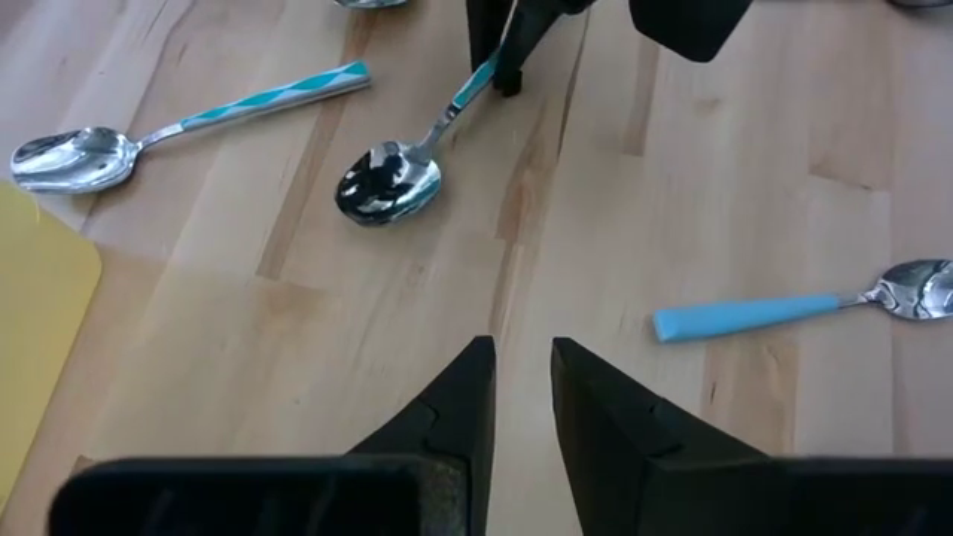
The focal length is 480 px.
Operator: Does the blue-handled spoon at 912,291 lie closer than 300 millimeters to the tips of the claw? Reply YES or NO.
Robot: YES.
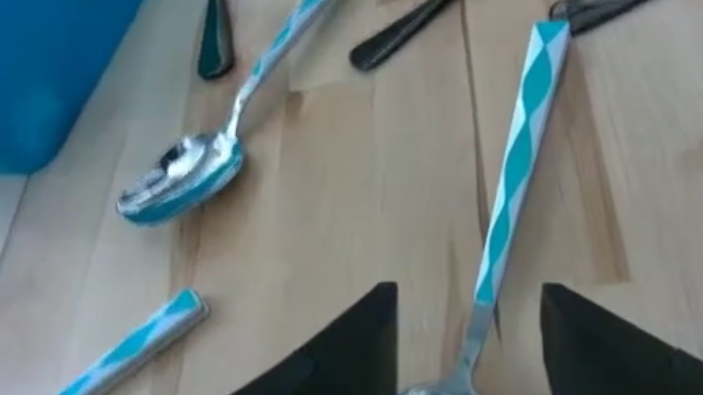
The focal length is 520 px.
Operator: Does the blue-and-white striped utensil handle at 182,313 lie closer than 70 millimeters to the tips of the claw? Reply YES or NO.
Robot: NO.
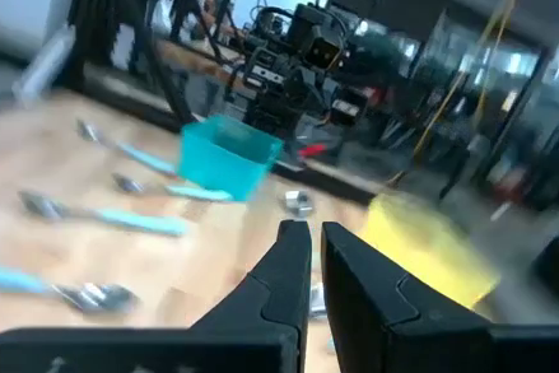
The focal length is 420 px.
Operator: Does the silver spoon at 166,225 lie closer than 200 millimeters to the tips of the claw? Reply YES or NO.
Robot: NO.
